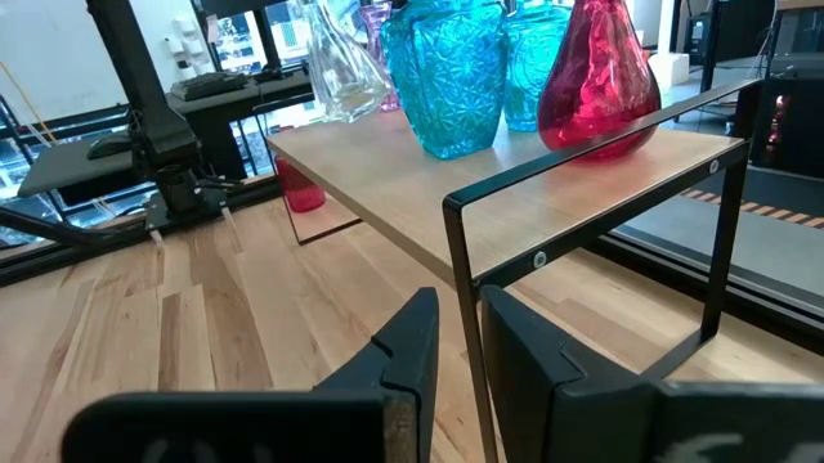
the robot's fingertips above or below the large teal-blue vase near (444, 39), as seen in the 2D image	below
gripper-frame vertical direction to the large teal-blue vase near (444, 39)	up
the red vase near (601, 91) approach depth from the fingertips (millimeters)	144
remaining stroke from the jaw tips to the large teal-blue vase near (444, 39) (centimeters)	18.5
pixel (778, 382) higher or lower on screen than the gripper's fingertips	lower
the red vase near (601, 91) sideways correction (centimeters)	8.8 to the right
